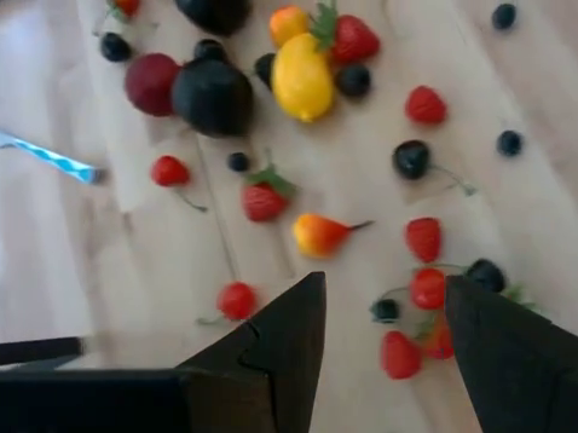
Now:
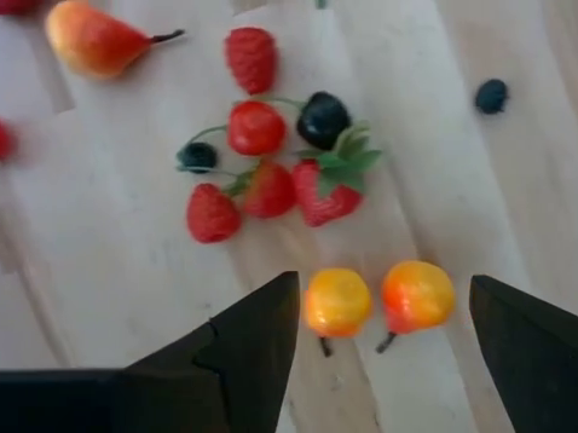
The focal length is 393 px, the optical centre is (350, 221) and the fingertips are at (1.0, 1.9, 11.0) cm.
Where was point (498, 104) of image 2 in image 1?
out of view
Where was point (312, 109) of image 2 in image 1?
[476, 273]
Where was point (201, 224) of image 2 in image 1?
[396, 364]
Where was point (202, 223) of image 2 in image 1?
[397, 363]
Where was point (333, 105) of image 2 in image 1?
[491, 269]
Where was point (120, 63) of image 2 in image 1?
[331, 246]
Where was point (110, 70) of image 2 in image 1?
[326, 252]
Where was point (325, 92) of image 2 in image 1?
[484, 259]
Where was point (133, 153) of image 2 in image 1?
[336, 307]
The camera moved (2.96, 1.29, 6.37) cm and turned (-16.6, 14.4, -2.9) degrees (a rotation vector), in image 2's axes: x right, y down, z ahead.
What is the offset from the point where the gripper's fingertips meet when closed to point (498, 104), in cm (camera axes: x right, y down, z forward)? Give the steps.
In image 1: out of view, so can't triangulate
Estimated depth ≈ 17.4 cm
Right of the camera = (x - centre x) · depth / focal length = (498 - 350) · 17.4 / 393 = 6.6 cm
Down from the camera = (y - centre y) · depth / focal length = (104 - 221) · 17.4 / 393 = -5.2 cm
Offset = (right, down, depth) - fingertips = (6.6, -5.2, 17.4) - (1.0, 1.9, 11.0) = (5.6, -7.1, 6.4) cm
Between the fingers? no
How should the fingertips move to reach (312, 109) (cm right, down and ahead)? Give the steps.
In image 1: (476, 273)
Lens distortion: small
With the camera's turn undone = (476, 273) rotated by (16.6, -14.4, 2.9) degrees = (373, 162)
Parallax in x = 373 - 312 = 61 px
Pixels from centre = 373 - 350 = 23 px
Depth = (focal length · move right - pixels from centre · move ahead) / parallax = (393 · 2.96 - 23 · 6.37) / 61 = (1163.28 - 146.51) / 61 = 1016.77 / 61 = 16.7 cm
Right of the camera = (x - centre x) · depth / focal length = (312 - 350) · 16.7 / 393 = -1.6 cm
Down from the camera = (y - centre y) · depth / focal length = (109 - 221) · 16.7 / 393 = -4.8 cm
Offset = (right, down, depth) - fingertips = (-1.6, -4.8, 16.7) - (1.0, 1.9, 11.0) = (-2.6, -6.7, 5.7) cm
Between the fingers? no
